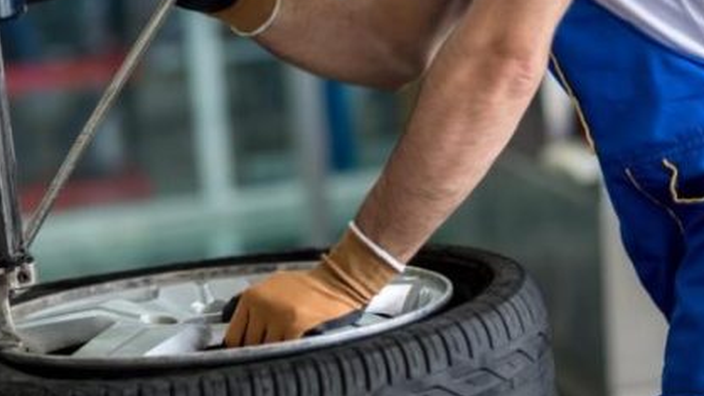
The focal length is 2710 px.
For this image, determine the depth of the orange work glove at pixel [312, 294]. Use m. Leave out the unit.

2.46

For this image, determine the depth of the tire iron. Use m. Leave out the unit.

2.63

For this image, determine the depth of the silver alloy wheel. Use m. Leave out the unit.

2.62

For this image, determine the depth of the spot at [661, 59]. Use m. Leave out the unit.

2.63

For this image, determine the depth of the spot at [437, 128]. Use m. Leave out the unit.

2.49

